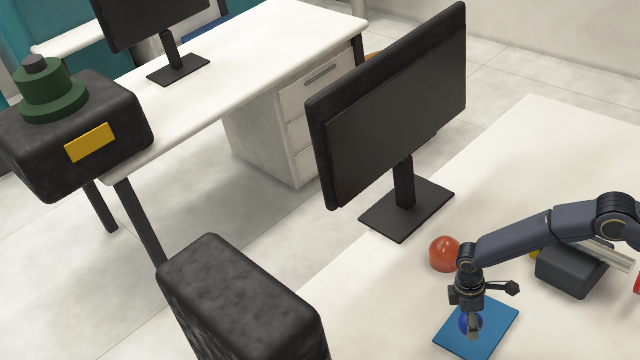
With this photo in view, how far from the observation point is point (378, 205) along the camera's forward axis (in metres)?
1.873

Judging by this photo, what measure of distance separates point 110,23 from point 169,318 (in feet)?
4.398

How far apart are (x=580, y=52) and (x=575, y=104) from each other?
0.471 meters

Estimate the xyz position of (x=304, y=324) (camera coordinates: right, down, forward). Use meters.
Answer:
(-0.030, 0.282, 1.130)

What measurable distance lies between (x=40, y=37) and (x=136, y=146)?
5.254ft

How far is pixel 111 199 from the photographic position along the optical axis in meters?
3.405

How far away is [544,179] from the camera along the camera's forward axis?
1861 mm

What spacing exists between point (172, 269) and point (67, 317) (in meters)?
1.764

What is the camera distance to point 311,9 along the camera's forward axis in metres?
3.172

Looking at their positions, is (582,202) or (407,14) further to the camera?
(407,14)

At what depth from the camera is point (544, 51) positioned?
381.9cm

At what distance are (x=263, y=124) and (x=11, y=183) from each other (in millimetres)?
1842

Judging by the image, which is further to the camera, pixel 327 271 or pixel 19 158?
pixel 19 158

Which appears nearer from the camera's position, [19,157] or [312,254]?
[19,157]

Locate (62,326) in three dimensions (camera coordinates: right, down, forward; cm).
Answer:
(-121.0, 68.9, 271.6)

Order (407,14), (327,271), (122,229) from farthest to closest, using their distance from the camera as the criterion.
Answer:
(407,14), (122,229), (327,271)

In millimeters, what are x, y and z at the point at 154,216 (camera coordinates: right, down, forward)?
(-922, 203, 3221)

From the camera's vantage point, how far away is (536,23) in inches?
147.56

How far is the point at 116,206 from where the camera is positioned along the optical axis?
3.346 m

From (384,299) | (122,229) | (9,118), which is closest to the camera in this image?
(384,299)

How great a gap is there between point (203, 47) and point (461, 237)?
1872 millimetres

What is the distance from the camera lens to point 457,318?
4.475 feet

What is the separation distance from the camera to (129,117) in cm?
224.4
